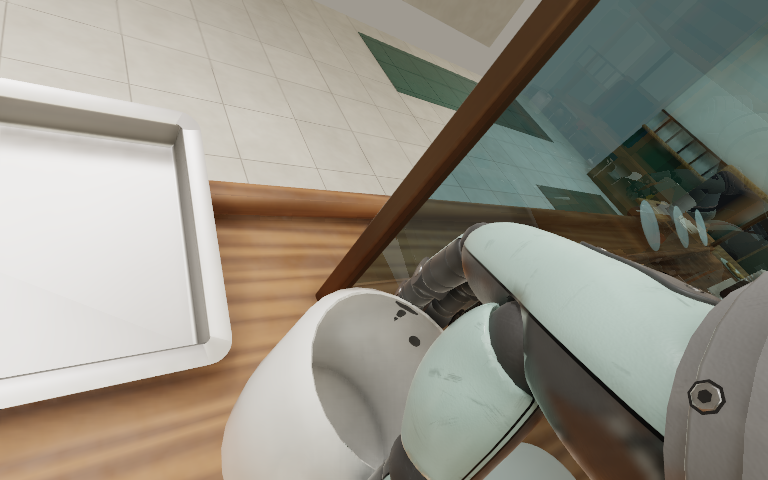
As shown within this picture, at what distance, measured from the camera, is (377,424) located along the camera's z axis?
236 millimetres

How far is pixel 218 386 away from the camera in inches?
17.98

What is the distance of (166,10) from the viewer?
8.930 ft

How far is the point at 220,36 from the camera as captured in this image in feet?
9.480

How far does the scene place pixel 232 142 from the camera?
221.9cm

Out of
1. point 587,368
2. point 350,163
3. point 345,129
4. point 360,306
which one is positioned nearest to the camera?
point 587,368

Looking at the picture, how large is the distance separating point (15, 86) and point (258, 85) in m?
2.554

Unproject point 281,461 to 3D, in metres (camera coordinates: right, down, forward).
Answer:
(-0.038, 0.081, 0.138)

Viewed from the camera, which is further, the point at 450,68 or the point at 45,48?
the point at 450,68

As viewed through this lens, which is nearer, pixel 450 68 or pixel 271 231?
pixel 271 231

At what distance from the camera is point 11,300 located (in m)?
0.383

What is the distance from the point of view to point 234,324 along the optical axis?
20.26 inches

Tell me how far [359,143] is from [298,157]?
678 mm

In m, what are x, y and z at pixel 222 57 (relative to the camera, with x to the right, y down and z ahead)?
(-1.169, -1.321, 2.724)

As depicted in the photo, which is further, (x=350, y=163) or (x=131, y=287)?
(x=350, y=163)

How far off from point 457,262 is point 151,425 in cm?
41.9

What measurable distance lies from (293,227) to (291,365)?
56.3cm

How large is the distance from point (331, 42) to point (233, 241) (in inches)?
157.58

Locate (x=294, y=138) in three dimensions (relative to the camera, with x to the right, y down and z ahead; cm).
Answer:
(-61.1, -69.3, 256.9)

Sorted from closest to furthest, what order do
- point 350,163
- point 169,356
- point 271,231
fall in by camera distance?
point 169,356 → point 271,231 → point 350,163

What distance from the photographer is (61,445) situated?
0.355 meters

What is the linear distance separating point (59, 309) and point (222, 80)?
8.364ft

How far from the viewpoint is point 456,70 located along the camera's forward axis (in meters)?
6.020
